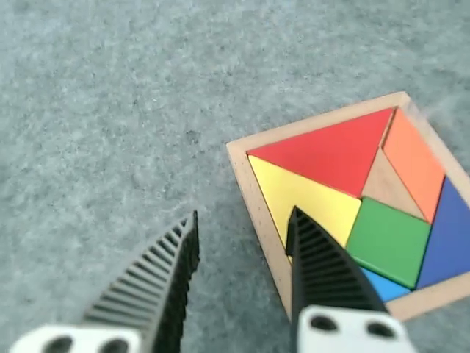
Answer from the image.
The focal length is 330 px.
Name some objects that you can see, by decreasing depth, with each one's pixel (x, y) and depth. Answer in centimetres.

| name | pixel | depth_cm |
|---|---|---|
| red triangle block | [339, 157] | 19.5 |
| orange parallelogram block | [414, 162] | 19.1 |
| wooden tangram puzzle | [375, 174] | 18.8 |
| yellow triangle block | [282, 190] | 18.7 |
| green square block | [391, 243] | 17.0 |
| blue triangle block | [446, 256] | 16.6 |
| blue triangle block | [387, 290] | 16.1 |

